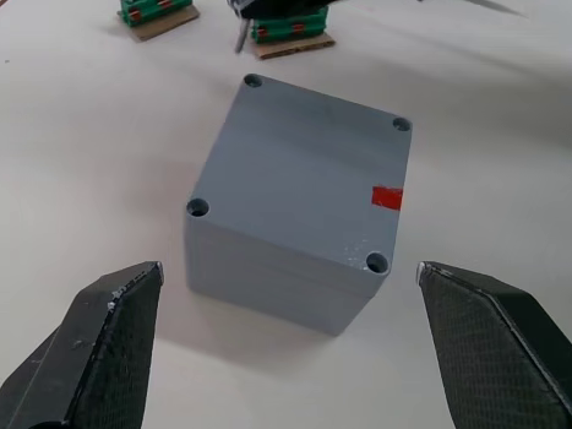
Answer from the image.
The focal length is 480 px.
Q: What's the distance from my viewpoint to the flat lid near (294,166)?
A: 18 cm.
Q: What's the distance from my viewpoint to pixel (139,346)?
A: 8 cm.
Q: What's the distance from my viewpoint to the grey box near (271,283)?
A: 18 cm.
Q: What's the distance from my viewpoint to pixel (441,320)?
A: 9 cm.
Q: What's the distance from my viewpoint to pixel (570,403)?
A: 6 cm.
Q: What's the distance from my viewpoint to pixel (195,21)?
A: 30 cm.
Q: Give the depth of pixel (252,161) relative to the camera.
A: 17 cm.
